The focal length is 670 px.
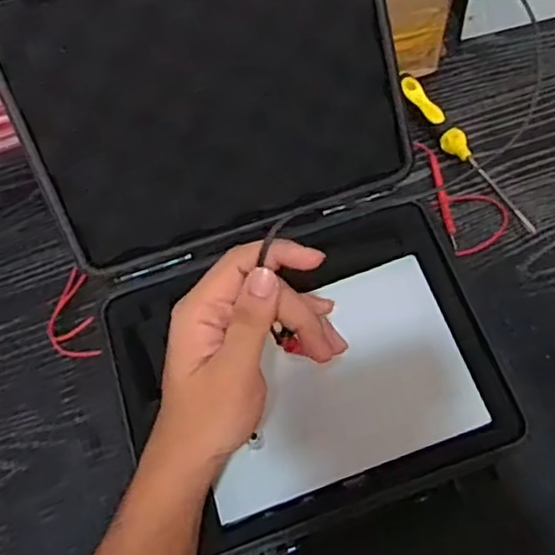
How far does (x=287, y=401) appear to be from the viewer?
51.1 cm

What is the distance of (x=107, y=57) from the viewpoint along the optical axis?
0.474 metres

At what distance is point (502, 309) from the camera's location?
1.935 feet

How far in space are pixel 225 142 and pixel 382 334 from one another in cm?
19.2

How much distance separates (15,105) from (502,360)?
0.443 m

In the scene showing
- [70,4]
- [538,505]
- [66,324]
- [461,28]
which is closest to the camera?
[70,4]

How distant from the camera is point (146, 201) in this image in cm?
51.7

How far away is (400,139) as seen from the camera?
1.729 ft

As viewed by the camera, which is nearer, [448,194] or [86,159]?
[86,159]

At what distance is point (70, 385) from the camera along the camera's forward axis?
599mm

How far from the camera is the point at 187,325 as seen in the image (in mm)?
364

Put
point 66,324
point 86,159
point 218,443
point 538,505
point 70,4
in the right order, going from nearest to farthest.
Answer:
1. point 218,443
2. point 70,4
3. point 86,159
4. point 538,505
5. point 66,324

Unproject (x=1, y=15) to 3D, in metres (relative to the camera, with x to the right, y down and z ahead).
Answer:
(-0.181, -0.172, 0.442)

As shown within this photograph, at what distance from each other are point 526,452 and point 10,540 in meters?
0.428

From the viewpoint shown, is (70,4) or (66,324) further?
(66,324)

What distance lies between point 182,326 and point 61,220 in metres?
0.191

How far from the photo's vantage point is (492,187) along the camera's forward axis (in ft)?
2.075

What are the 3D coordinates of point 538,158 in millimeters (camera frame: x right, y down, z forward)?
(257, -117, 636)

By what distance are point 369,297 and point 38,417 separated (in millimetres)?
303

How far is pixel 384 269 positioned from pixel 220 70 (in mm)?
201

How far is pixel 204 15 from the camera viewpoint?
47.1cm

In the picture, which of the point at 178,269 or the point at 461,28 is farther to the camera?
the point at 461,28

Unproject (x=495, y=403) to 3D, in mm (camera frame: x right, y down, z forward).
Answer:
(159, 91, 479)
